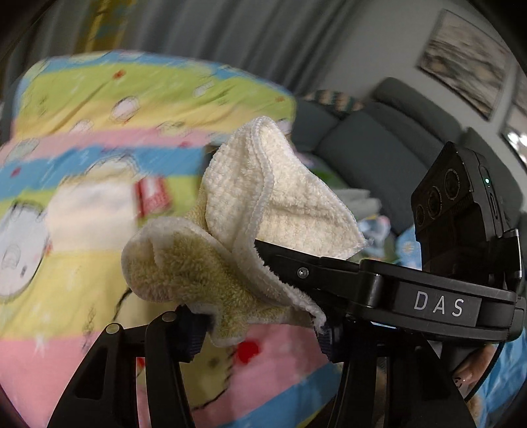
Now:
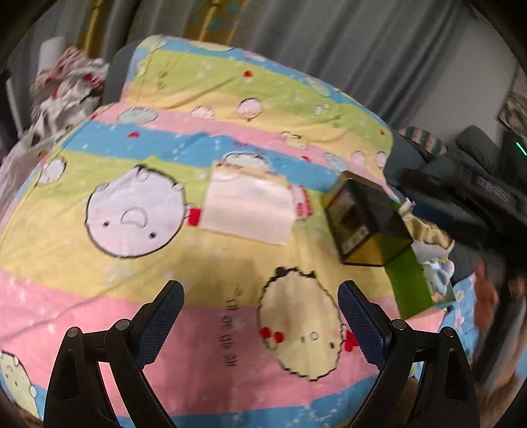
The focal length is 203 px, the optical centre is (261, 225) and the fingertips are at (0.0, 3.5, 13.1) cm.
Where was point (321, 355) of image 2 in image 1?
[200, 377]
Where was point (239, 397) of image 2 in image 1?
out of view
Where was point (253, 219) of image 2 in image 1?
[93, 229]
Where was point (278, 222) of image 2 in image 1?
[118, 225]
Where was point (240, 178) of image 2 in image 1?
[78, 188]
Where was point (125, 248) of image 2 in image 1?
[6, 291]
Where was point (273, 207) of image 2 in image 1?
[111, 210]
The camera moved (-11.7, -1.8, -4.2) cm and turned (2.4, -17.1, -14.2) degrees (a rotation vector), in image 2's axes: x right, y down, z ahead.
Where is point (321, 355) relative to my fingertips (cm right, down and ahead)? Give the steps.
Match in image 1: (200, 377)
Lens distortion: too large to triangulate
Depth by eye ≈ 19.9 cm
Right of the camera ≈ 7.2 cm
Down from the camera ≈ 15.6 cm
Offset = (right, down, depth) - fingertips = (7.2, 15.6, 19.9) - (0.0, 3.5, 13.1) = (7.2, 12.1, 6.8) cm
If I closed now, would that point be between the fingertips? no
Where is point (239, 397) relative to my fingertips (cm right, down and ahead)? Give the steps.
Match in image 1: out of view, so can't triangulate
Depth by eye ≈ 14.1 cm
Right of the camera ≈ -2.1 cm
Down from the camera ≈ 16.5 cm
Offset = (right, down, depth) - fingertips = (-2.1, 16.5, 14.1) - (0.0, 3.5, 13.1) = (-2.1, 13.0, 1.0) cm
If I closed now, would that point be between the fingertips? no
